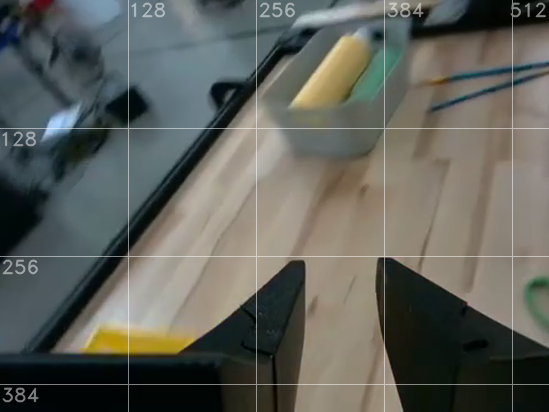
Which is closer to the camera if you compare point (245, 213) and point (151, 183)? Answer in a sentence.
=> Weighing point (245, 213) against point (151, 183) for camera distance, the nearer is point (245, 213).
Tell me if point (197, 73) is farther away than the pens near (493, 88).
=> Yes.
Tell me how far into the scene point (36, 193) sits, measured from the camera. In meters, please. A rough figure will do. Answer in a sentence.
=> In camera coordinates, point (36, 193) has a depth of 2.8 meters.
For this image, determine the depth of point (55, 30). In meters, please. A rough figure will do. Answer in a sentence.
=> From where the picture was taken, point (55, 30) is about 4.0 meters away.
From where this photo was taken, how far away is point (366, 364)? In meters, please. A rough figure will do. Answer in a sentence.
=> Point (366, 364) sits 0.3 meters from the camera.
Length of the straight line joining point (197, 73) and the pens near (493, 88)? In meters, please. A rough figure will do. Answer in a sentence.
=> The 3D distance between point (197, 73) and the pens near (493, 88) comes to 3.3 meters.
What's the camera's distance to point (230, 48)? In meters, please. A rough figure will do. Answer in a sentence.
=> In this image, the depth of point (230, 48) is roughly 3.5 meters.
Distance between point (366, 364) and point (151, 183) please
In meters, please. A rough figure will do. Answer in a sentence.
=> Point (151, 183) lies at a distance from point (366, 364) of about 2.3 meters.
